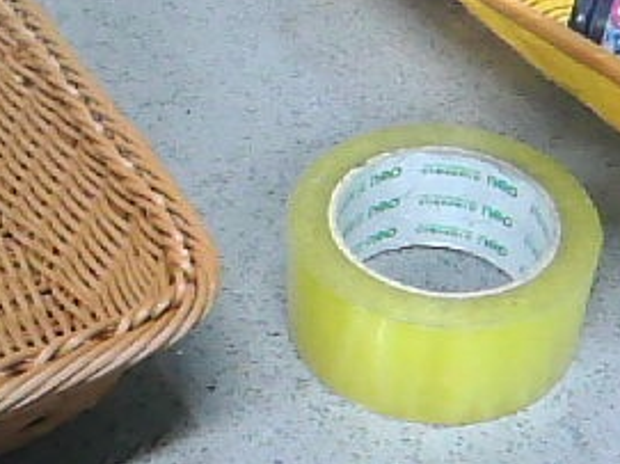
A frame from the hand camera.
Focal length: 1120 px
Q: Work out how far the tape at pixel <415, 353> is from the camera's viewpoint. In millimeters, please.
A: 362 millimeters
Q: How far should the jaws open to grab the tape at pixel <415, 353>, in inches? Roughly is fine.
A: 4 inches
